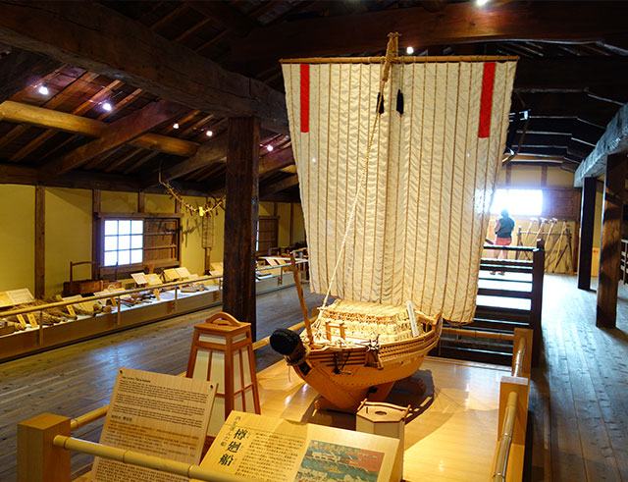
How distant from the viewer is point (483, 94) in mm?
3936

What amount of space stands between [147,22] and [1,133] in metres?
3.60

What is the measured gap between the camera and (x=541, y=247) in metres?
6.81

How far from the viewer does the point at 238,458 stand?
7.54 ft

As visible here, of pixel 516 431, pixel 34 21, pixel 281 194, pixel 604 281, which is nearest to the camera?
pixel 516 431

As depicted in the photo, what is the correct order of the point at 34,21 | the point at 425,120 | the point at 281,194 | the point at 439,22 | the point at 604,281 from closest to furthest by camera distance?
the point at 34,21
the point at 425,120
the point at 439,22
the point at 604,281
the point at 281,194

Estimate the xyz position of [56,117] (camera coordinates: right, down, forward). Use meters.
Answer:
(-3.45, -1.65, 6.84)

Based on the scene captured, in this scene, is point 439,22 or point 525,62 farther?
point 525,62

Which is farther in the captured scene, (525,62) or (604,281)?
(604,281)

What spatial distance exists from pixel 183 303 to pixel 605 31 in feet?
24.3

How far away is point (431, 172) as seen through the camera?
4.16 metres

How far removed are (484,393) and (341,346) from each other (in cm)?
184

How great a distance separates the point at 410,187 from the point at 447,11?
1.94 metres

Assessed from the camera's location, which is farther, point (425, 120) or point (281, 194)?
point (281, 194)

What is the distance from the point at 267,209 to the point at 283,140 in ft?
15.2

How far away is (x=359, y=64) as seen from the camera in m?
4.22

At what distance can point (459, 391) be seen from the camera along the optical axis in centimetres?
442

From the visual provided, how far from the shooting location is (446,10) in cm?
491

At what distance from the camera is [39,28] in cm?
342

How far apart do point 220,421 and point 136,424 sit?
703 mm

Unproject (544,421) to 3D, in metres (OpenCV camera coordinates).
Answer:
(2.17, 1.71, 4.83)

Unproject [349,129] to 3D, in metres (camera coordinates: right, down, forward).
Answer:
(0.30, -0.94, 4.29)

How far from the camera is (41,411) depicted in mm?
4570
